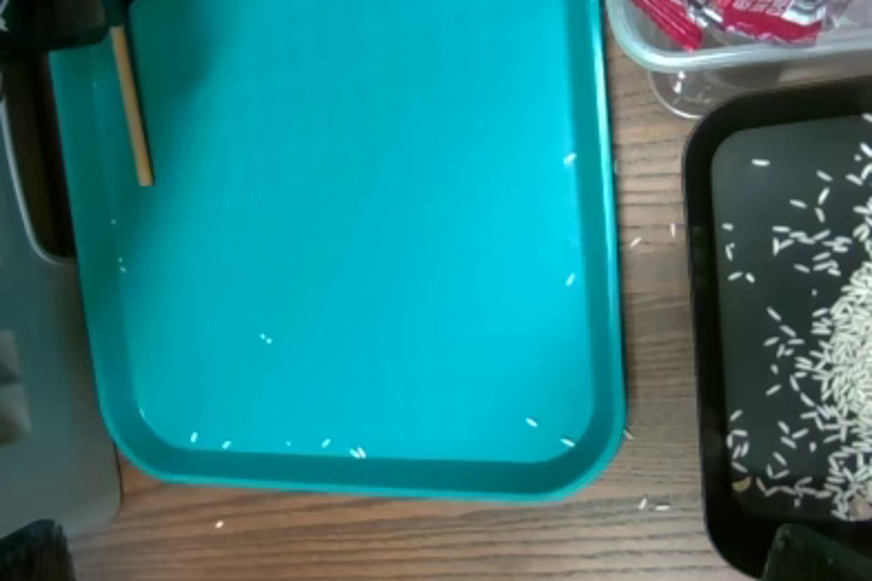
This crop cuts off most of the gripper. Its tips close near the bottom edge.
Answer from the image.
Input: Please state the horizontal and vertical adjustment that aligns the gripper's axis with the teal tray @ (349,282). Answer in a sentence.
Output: In gripper coordinates, pointing the fingers straight at the teal tray @ (349,282) calls for a shift of 3.5 cm to the left and 7.4 cm down.
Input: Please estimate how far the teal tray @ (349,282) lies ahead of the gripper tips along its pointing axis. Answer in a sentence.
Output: Only counting the approach direction, the teal tray @ (349,282) is forward of the fingertip plane by 26.6 cm.
